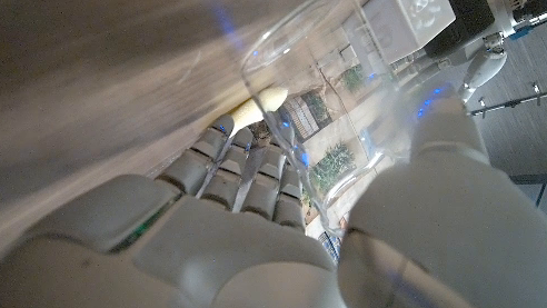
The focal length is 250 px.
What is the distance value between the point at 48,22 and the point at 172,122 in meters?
0.120

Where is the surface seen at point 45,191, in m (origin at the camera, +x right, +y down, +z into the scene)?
(-0.099, 0.015, 0.107)

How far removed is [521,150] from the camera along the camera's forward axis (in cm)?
186.0

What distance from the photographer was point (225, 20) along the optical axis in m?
0.071

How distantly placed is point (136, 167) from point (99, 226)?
18.3 cm

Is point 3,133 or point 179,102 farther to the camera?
point 179,102

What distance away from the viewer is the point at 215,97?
16.2cm

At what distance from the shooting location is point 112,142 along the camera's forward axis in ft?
0.351

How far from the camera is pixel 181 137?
23.4 centimetres

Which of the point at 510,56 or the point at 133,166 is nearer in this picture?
the point at 133,166

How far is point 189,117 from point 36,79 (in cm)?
12.9

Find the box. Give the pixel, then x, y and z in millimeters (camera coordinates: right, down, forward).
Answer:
(410,2), at (111, -113, 199)

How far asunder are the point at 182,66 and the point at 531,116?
96.79 inches

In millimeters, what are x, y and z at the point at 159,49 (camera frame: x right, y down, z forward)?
(-28, -24, 62)

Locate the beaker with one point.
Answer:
(325, 77)

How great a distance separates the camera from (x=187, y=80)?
9.7cm

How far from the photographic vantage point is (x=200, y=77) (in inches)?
4.09

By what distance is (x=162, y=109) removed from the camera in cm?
11.0

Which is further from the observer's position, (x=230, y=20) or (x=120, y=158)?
(x=120, y=158)
